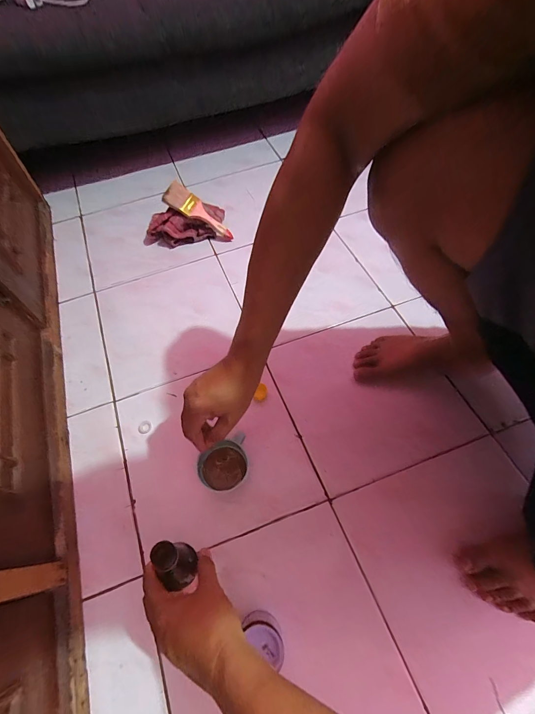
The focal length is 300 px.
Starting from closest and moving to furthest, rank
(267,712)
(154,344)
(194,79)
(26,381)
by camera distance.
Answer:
(267,712), (26,381), (154,344), (194,79)

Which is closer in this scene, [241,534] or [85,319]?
[241,534]

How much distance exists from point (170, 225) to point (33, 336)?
1.308 ft

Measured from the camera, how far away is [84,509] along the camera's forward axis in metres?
0.449

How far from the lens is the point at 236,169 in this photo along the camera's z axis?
96.1cm

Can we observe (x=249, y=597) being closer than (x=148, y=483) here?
Yes

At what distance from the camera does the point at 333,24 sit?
0.926m

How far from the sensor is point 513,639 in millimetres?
386

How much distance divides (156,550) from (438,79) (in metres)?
0.460

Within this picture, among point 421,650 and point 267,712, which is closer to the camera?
point 267,712

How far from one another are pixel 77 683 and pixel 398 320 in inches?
30.48

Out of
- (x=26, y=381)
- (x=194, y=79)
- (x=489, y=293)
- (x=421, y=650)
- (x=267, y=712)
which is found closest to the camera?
(x=267, y=712)

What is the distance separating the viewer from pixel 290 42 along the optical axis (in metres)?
0.894

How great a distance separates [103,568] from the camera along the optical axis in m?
0.405

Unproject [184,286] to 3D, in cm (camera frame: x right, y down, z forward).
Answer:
(-20.1, -15.8, 71.9)

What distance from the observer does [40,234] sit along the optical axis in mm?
769

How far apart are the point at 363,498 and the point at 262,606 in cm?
21.7

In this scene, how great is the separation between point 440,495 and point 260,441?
296 mm

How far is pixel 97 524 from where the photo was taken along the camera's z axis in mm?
437

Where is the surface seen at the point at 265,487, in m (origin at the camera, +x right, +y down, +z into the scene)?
(-0.007, 0.220, 0.481)

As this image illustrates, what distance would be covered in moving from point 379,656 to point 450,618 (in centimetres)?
11.2

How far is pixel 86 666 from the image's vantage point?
346 millimetres

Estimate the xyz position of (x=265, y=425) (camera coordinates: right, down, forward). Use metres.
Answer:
(-0.008, 0.129, 0.533)
